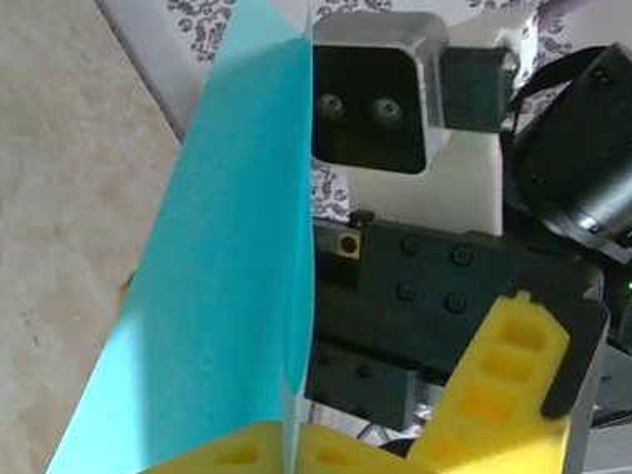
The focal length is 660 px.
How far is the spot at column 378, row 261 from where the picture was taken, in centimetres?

20.7 centimetres

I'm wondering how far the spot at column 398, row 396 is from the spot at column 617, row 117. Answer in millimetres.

123 millimetres

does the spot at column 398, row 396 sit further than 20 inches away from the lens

nope

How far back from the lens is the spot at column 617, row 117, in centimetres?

23.0 centimetres

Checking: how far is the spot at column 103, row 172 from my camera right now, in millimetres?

494 millimetres

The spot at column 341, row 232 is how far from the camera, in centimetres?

22.1 centimetres

